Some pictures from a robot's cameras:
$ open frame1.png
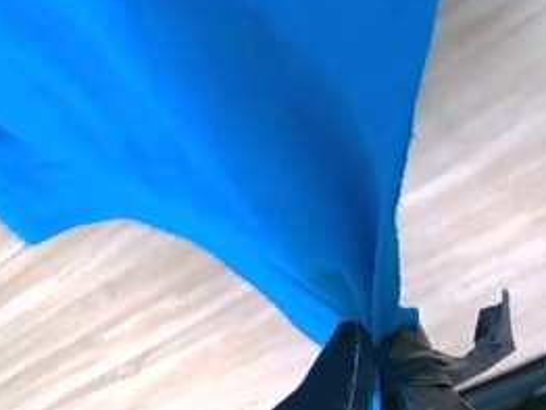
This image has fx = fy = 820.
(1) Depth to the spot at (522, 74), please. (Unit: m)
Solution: 0.181 m
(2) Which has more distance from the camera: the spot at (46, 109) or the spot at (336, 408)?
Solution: The spot at (46, 109)
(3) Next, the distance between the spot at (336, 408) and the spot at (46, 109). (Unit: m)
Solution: 0.146 m
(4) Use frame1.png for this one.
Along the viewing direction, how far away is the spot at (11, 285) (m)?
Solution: 0.269 m
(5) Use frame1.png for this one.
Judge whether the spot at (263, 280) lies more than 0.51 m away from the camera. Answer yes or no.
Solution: No
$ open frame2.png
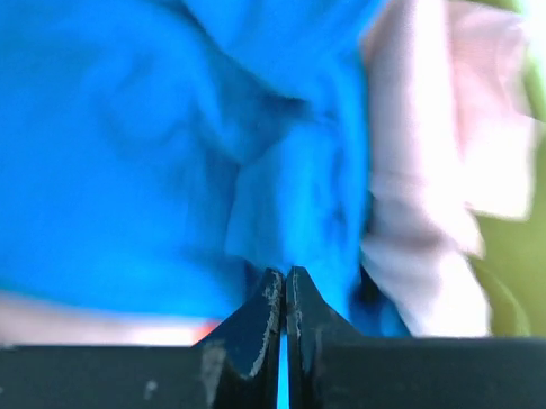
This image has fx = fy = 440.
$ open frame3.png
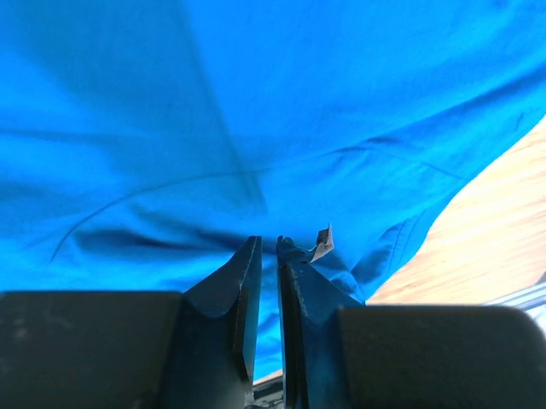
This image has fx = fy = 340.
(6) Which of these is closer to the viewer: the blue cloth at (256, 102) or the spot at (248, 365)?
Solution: The spot at (248, 365)
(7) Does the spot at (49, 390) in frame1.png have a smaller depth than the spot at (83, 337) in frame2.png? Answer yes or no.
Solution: No
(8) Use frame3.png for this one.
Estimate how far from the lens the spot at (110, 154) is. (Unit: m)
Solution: 0.131 m
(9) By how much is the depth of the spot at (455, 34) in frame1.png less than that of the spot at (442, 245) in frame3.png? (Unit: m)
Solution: 0.075 m
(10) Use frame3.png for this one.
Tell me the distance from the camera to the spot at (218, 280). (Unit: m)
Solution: 0.094 m
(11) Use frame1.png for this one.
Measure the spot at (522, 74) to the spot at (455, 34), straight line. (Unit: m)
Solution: 0.018 m
